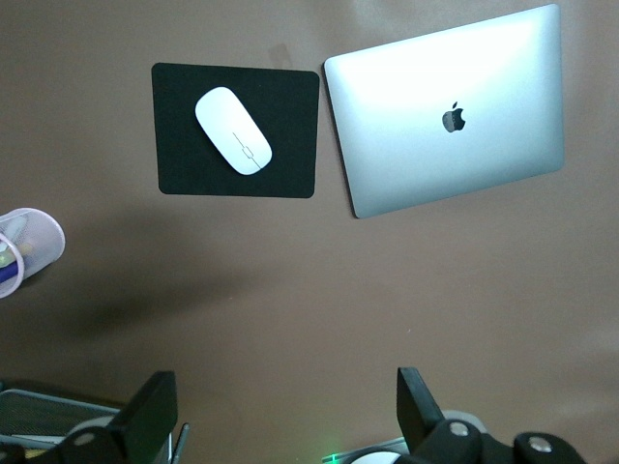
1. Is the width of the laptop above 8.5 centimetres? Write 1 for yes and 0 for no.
1
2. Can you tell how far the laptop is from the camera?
The camera is 48.7 centimetres from the laptop.
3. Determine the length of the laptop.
It measures roughly 30.4 centimetres.
